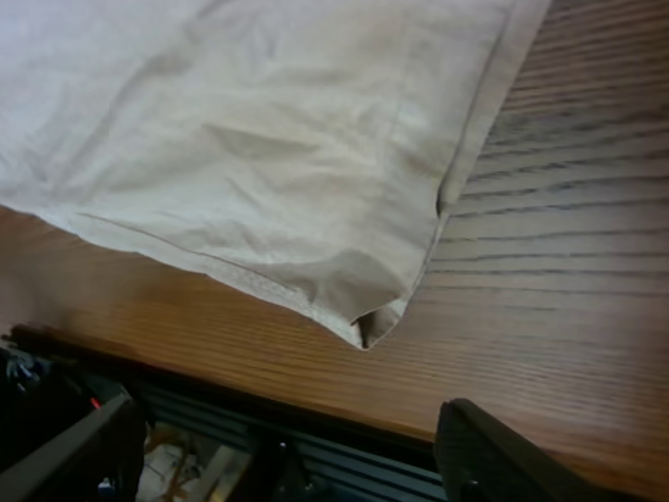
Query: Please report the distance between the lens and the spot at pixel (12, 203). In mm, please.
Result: Maybe 358 millimetres.
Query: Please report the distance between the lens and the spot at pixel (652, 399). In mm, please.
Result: Maybe 210 millimetres.
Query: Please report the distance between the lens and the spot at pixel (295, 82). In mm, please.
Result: Maybe 193 millimetres.
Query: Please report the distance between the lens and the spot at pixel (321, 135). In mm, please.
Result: Maybe 202 millimetres.
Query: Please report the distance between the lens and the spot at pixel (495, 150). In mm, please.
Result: Maybe 178 millimetres.
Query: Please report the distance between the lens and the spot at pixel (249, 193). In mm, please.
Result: Maybe 238 millimetres.
